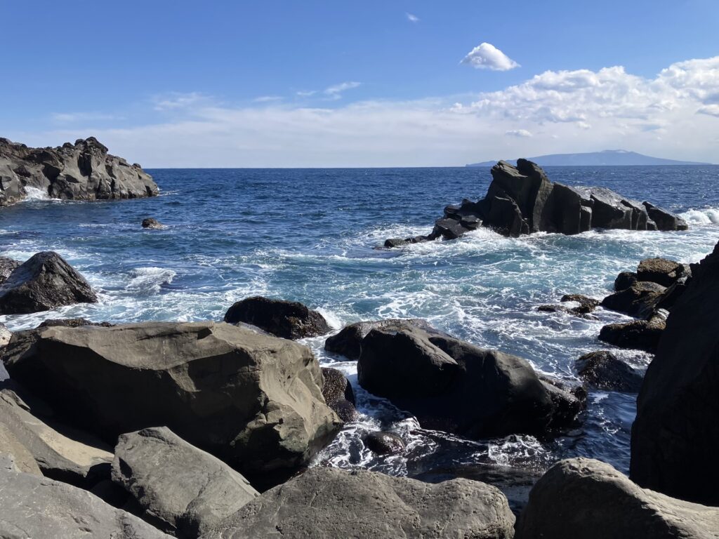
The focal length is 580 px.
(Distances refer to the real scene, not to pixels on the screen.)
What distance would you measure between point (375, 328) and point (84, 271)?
50.0 feet

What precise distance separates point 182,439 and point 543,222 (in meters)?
29.2

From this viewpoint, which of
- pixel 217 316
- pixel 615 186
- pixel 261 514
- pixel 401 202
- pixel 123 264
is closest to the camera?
pixel 261 514

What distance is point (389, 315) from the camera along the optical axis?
16078 millimetres

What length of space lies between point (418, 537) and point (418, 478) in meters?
3.53

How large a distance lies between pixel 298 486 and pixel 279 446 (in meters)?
2.20

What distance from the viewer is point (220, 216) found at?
4325 cm

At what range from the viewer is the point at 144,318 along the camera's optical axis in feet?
50.2

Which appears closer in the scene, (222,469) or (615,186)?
(222,469)

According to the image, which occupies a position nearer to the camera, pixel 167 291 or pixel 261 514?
pixel 261 514

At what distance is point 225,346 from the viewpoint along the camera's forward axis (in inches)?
297

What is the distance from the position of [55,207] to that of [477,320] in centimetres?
4326

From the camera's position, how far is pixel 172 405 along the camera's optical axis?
734 cm

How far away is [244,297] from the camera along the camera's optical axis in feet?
58.4

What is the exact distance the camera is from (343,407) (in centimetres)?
973

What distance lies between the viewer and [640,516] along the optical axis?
12.9 feet

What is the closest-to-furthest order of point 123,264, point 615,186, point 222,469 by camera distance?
point 222,469, point 123,264, point 615,186

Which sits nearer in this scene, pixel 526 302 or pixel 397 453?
pixel 397 453

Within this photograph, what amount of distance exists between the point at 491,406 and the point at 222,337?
14.4ft

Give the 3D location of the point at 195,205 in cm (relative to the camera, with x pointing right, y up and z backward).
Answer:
(-1523, 597, -5344)

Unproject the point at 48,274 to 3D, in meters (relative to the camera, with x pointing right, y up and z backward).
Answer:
(-8.98, -0.13, -16.62)

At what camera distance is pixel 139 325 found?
7.95 meters

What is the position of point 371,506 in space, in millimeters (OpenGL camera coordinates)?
(106, -2036, -4941)
